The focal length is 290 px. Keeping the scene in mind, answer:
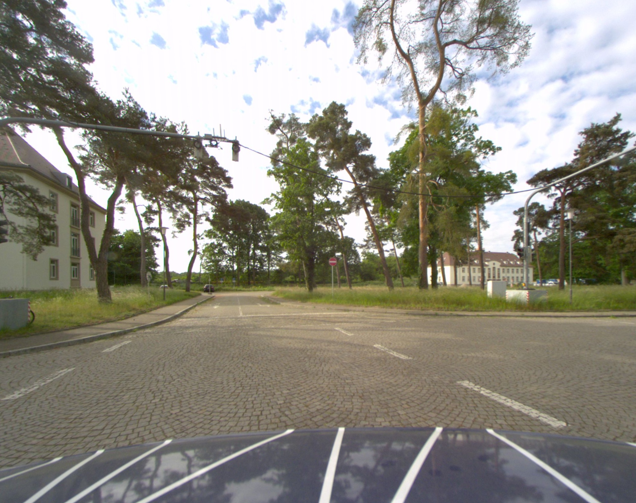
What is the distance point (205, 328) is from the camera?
1098 cm

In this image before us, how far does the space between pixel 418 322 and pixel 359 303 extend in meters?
7.47

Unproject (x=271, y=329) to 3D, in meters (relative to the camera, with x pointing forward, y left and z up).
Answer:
(10.57, 1.66, -2.89)

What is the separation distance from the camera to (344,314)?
15.8 meters

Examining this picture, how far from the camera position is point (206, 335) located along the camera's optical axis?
9.44 metres

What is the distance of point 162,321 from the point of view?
13313 millimetres

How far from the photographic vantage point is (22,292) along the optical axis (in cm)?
2515

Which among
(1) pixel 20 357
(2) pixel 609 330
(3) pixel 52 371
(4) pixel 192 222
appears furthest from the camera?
(4) pixel 192 222

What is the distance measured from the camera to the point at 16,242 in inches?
477

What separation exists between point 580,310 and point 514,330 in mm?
7862

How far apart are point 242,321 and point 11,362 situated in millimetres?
7063

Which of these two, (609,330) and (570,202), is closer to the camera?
(609,330)

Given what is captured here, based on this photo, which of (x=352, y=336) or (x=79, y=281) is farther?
(x=79, y=281)

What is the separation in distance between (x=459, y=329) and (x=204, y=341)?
338 inches

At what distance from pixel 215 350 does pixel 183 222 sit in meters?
41.5

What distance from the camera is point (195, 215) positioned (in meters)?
37.6

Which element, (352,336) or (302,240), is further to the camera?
(302,240)

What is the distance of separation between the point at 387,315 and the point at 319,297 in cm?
854

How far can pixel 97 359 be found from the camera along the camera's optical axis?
22.6 feet

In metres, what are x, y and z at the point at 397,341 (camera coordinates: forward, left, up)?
(7.93, -2.33, -2.61)

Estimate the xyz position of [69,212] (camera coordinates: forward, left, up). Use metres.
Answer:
(35.97, 27.78, 4.09)

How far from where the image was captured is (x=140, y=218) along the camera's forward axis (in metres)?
28.8

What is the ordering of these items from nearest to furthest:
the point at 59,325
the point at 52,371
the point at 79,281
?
1. the point at 52,371
2. the point at 59,325
3. the point at 79,281
